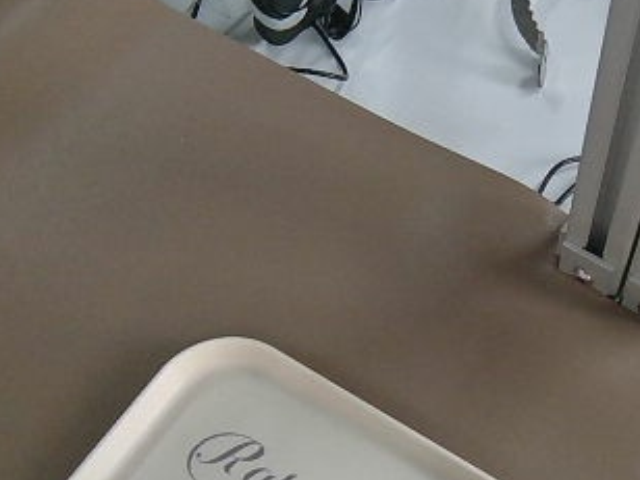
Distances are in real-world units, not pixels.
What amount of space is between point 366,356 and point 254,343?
49 millimetres

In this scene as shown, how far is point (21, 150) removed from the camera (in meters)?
0.511

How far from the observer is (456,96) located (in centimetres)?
63.2

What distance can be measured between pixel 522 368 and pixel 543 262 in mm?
55

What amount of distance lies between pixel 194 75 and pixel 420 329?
0.635ft

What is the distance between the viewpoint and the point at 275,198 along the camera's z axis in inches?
18.75

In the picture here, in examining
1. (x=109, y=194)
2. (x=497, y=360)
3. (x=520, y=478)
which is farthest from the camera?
(x=109, y=194)

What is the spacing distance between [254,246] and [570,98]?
0.878ft

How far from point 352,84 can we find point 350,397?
0.974ft

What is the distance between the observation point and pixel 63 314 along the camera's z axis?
0.455 meters

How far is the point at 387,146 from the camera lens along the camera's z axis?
0.485 m

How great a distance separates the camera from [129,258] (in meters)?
0.468

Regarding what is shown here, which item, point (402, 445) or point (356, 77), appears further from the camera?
point (356, 77)

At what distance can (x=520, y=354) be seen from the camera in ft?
1.357

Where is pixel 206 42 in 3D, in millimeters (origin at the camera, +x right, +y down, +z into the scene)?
(-59, -105, 537)

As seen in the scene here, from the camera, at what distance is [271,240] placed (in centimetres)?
46.4

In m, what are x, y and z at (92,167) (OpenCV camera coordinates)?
(-0.111, -0.035, 0.500)

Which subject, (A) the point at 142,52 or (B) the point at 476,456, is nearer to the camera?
(B) the point at 476,456

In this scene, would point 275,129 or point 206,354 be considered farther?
point 275,129

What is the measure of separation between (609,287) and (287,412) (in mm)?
152

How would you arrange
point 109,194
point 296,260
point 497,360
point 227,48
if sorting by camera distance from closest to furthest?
point 497,360 → point 296,260 → point 109,194 → point 227,48

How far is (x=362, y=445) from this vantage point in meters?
0.400

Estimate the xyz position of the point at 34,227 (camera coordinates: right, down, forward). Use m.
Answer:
(-0.135, -0.005, 0.484)
